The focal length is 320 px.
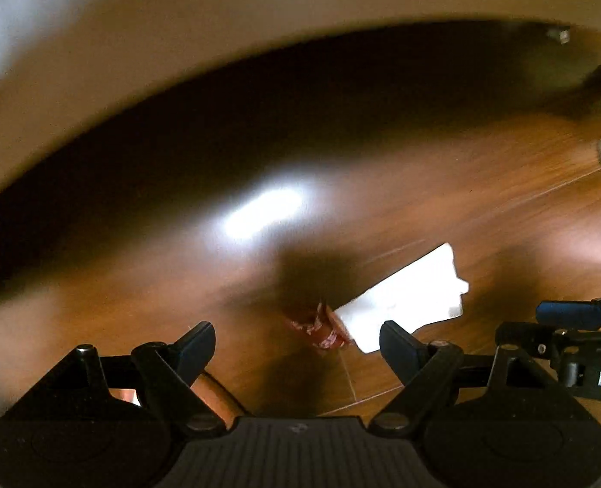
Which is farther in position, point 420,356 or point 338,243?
point 338,243

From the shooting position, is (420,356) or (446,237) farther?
(446,237)

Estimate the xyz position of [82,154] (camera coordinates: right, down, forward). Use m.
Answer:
(-0.189, -0.078, 0.225)

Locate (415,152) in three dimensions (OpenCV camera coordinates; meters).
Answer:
(0.094, -0.075, 0.247)

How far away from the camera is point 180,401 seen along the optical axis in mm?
64

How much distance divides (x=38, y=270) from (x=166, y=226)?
15.5cm

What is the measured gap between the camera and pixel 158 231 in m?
0.244

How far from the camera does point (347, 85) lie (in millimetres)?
235

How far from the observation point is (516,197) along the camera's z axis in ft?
0.848

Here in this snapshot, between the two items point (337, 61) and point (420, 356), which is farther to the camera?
point (337, 61)

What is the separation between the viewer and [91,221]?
238 mm

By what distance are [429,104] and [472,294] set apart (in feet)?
0.577

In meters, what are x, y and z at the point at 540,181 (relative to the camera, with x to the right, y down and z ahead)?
(0.242, -0.063, 0.257)

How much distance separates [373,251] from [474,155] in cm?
12.8

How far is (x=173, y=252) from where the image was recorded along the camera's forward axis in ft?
0.810

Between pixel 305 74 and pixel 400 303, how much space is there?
20.4 cm

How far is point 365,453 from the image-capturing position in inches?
2.01

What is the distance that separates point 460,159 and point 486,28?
0.490 feet

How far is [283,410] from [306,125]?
10.02 inches

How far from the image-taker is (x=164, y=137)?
0.231 m

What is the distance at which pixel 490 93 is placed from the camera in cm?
24.1
